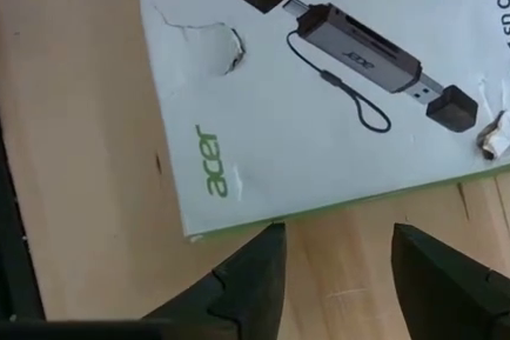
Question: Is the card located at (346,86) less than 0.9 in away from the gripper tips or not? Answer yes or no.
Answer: no

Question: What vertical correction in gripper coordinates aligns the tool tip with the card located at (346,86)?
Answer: up: 1.7 in

